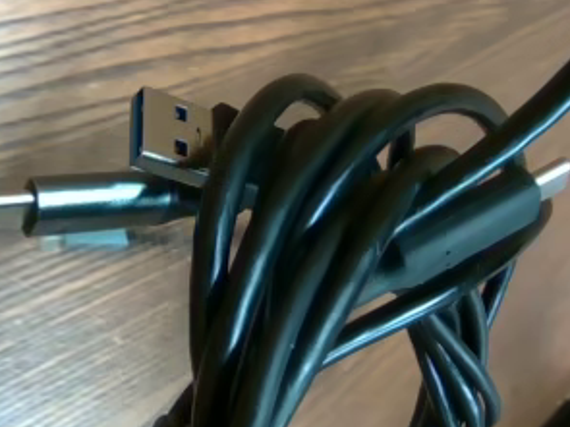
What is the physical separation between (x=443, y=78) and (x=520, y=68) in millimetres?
77

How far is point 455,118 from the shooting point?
0.982ft

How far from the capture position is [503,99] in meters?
0.38

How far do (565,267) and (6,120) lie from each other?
404mm

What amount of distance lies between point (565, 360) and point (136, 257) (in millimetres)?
382

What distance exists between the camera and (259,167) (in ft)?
0.32

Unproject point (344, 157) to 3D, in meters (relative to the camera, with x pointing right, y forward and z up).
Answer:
(0.009, 0.096, 0.008)

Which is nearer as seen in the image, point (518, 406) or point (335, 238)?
point (335, 238)

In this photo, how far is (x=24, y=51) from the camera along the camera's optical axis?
19.3 centimetres

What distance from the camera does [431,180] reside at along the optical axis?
106 millimetres

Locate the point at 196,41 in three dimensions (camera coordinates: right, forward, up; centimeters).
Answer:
(-3.4, 23.5, 6.4)

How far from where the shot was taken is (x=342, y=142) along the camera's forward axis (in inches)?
3.82

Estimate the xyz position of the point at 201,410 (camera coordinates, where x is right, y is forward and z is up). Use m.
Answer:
(-0.011, 0.083, -0.026)

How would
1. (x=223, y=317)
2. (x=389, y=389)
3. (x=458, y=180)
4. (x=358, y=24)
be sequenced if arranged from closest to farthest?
(x=223, y=317) → (x=458, y=180) → (x=358, y=24) → (x=389, y=389)

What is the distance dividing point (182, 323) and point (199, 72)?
3.87 inches

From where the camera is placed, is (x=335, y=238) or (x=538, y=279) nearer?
(x=335, y=238)

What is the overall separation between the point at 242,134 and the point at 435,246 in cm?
3.8

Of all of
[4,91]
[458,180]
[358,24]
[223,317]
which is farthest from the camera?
[358,24]

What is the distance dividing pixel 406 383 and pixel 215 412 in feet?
0.96

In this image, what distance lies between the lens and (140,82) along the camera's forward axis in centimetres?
22.1

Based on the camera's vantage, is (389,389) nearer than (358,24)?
No

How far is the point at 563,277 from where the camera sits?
18.35 inches

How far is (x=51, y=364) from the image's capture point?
0.694 ft
